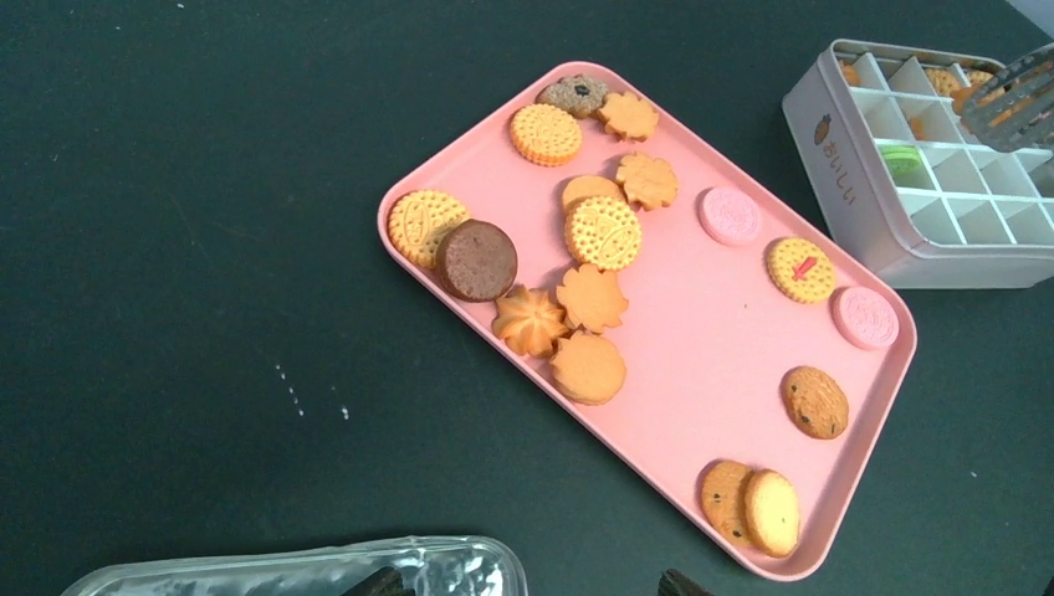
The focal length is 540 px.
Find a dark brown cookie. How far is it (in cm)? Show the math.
Pixel: (477, 263)
Edges: (436, 260), (517, 260)
Size in pixels = 517 - 436 = 81 px
Real size ≈ 4.4 cm
Depth = focal length * real size / size in pixels = 540 * 4.4 / 81 = 29.3 cm
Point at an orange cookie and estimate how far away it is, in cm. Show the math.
Pixel: (587, 363)
Edges: (553, 357), (622, 381)
Size in pixels = sqrt((622 - 553)^2 + (381 - 357)^2) = 73 px
Real size ≈ 3.9 cm
Depth = focal length * real size / size in pixels = 540 * 3.9 / 73 = 28.8 cm
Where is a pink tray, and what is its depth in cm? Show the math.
Pixel: (711, 338)
Edges: (473, 126), (863, 468)
Size in pixels = sqrt((863 - 473)^2 + (468 - 126)^2) = 519 px
Real size ≈ 30.7 cm
Depth = focal length * real size / size in pixels = 540 * 30.7 / 519 = 31.9 cm
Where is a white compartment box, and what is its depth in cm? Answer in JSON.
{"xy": [946, 226], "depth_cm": 35.2}
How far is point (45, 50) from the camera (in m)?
0.313
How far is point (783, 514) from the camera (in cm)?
27.5
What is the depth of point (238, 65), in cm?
33.7
